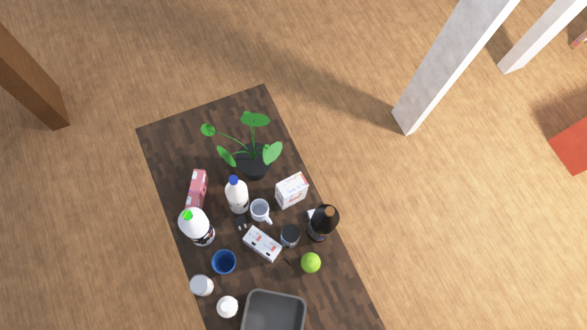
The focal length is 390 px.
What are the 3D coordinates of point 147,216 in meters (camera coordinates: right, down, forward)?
(-0.850, 0.298, 2.284)

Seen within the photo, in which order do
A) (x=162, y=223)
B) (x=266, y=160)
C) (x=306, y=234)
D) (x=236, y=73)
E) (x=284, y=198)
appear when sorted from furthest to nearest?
(x=236, y=73) → (x=162, y=223) → (x=306, y=234) → (x=284, y=198) → (x=266, y=160)

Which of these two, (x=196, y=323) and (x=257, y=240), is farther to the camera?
(x=196, y=323)

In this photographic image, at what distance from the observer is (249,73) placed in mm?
2676

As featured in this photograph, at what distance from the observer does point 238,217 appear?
1.490m

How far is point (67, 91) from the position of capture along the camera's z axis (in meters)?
2.537

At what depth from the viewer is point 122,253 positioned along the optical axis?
2.202 meters

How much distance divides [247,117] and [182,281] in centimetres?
132.7

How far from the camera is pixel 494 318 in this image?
86.79 inches

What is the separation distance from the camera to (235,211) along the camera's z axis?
1.475 metres

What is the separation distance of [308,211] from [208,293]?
462mm

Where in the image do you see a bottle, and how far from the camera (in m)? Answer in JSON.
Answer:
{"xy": [322, 222], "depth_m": 1.255}

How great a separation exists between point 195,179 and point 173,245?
94.2cm

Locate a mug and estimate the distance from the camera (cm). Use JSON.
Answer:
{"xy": [259, 210], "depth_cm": 151.6}

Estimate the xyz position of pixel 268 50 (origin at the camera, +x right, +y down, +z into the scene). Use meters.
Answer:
(-0.172, -0.799, 2.752)

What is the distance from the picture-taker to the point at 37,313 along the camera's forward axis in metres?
2.065

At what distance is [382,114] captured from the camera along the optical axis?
2.628 meters

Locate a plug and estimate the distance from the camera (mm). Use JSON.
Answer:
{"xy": [240, 221], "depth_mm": 1483}

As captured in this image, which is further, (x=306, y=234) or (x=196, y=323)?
(x=196, y=323)

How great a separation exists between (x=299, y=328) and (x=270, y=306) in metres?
0.124
